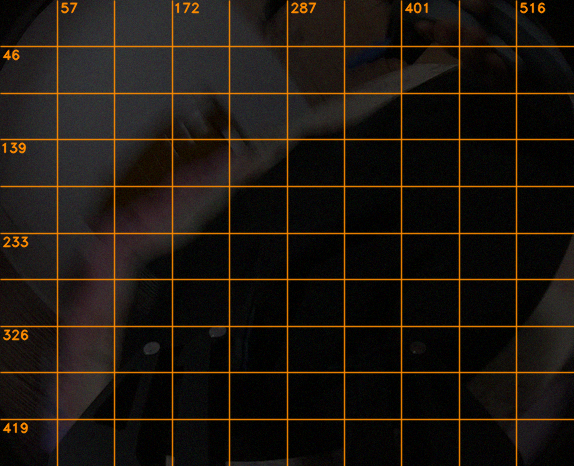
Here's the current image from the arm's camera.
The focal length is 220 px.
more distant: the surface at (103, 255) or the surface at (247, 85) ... the surface at (247, 85)
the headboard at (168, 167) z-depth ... 1.5 m
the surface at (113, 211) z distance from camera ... 1.6 m
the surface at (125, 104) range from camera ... 1.3 m
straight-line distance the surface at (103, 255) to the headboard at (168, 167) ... 0.9 m
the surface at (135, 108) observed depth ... 1.3 m
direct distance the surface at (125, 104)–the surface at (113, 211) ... 1.0 m
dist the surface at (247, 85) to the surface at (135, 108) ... 1.0 m
